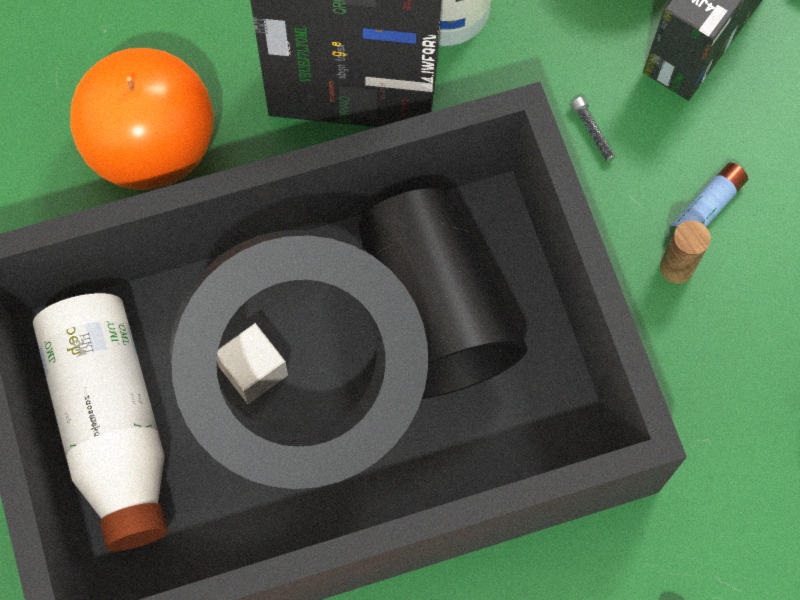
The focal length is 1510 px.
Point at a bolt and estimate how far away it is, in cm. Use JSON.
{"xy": [592, 127], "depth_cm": 81.6}
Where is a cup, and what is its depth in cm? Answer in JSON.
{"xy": [444, 288], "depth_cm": 71.8}
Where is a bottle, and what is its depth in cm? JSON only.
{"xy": [104, 415], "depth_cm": 71.6}
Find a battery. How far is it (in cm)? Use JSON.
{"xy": [713, 196], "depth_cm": 79.5}
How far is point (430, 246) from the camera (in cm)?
72.8
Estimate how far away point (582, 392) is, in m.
0.770
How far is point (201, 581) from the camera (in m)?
0.664
